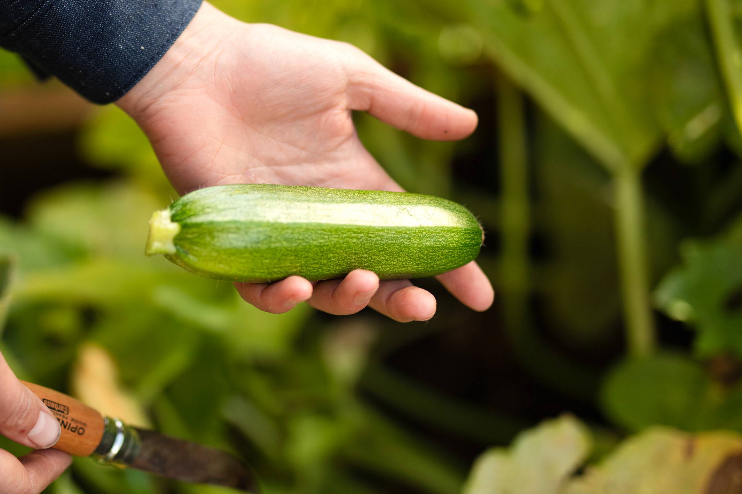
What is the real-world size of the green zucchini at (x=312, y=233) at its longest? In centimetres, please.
17
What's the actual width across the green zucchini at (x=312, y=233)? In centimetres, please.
4
